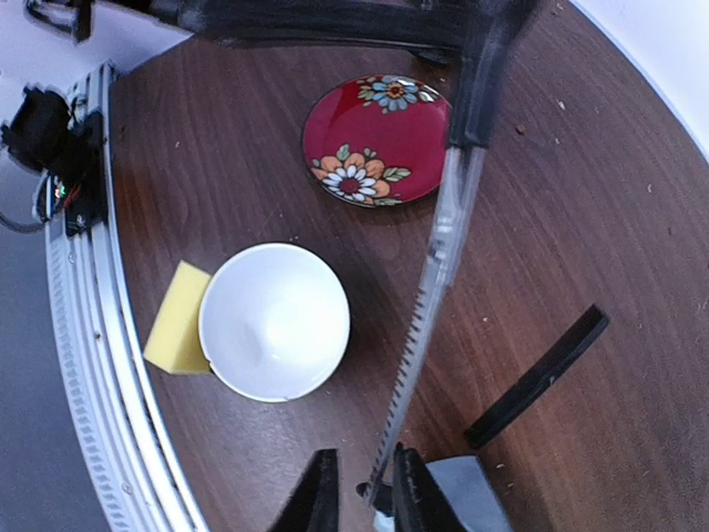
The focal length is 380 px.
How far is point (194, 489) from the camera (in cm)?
29.1
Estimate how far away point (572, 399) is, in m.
0.283
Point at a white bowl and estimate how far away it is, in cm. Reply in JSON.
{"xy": [274, 313], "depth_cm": 31.7}
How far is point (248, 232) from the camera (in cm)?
35.5
